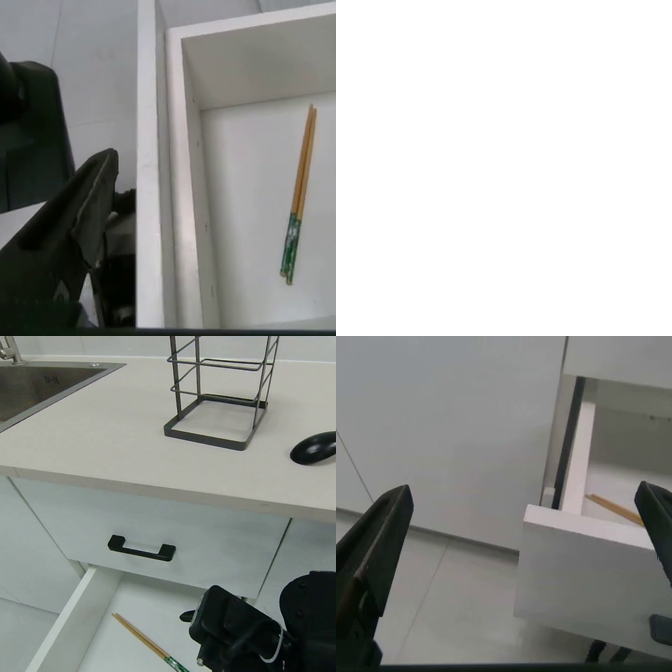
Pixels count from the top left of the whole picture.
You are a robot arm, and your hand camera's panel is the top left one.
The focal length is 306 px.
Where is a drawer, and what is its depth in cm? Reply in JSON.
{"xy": [181, 187], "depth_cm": 25.8}
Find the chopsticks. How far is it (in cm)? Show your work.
Pixel: (299, 195)
Opposite edges: (285, 280), (313, 105)
Span in the image = sqrt((313 - 285)^2 + (280 - 105)^2) = 177 px
Physical span ≈ 22.8 cm
Distance from the camera = focal length * physical span / span in the image = 306 * 22.8 / 177 = 39.4 cm
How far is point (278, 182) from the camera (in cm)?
38.4
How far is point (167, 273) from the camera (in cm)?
21.0
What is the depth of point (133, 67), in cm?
103.5
